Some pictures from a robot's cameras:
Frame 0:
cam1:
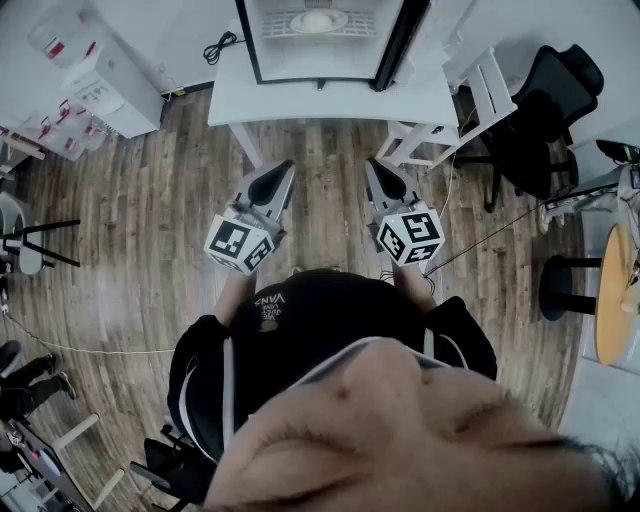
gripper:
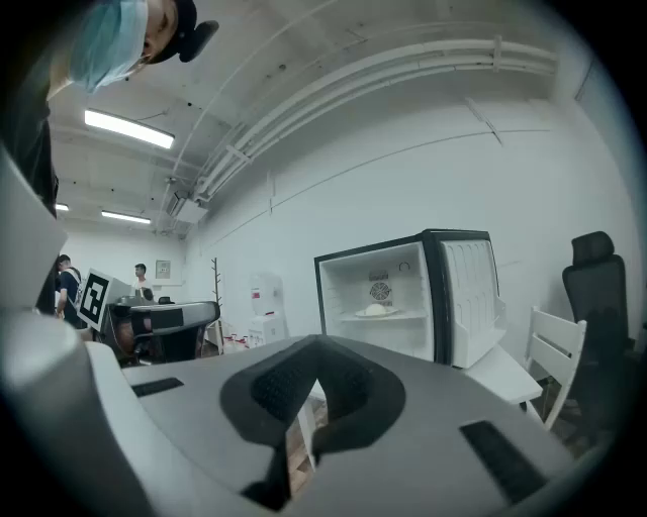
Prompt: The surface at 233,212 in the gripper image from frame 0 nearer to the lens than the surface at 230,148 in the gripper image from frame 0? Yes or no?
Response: No

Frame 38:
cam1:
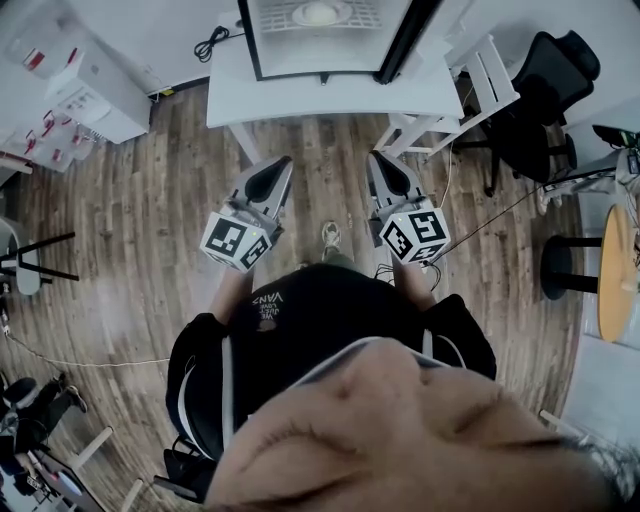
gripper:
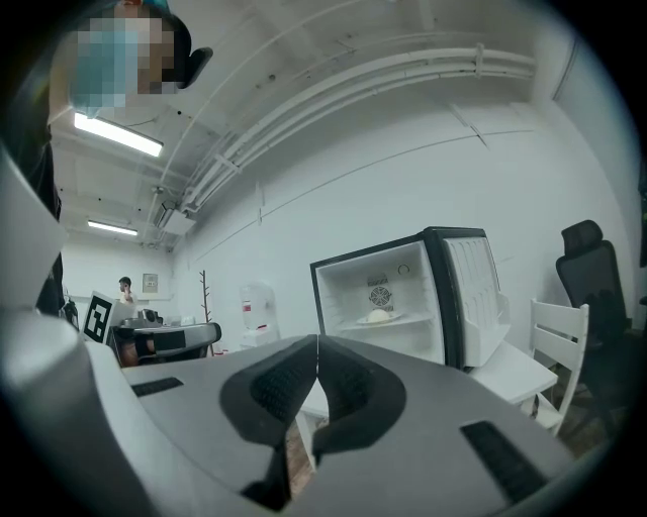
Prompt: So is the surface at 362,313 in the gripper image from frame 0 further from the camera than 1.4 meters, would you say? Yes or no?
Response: No

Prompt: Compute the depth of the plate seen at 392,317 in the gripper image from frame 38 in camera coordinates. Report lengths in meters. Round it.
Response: 0.5

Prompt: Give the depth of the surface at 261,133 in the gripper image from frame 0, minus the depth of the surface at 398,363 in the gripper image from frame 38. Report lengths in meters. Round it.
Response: 1.3

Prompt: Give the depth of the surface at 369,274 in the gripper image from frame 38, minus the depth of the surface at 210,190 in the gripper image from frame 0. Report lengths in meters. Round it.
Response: -1.4

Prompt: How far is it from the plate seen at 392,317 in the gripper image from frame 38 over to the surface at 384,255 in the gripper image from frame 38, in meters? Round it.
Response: 0.2

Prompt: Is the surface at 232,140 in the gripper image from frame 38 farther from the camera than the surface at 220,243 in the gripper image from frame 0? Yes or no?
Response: No

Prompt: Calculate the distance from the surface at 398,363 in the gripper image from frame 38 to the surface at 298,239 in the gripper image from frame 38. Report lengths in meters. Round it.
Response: 1.4

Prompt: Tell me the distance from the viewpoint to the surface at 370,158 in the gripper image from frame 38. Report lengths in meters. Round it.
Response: 1.2

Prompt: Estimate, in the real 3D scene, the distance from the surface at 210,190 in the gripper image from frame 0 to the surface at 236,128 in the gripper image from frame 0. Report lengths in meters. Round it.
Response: 1.2

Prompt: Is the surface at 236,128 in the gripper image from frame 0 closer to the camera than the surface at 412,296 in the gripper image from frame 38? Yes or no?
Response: No

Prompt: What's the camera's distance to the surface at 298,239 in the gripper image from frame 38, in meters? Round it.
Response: 1.4

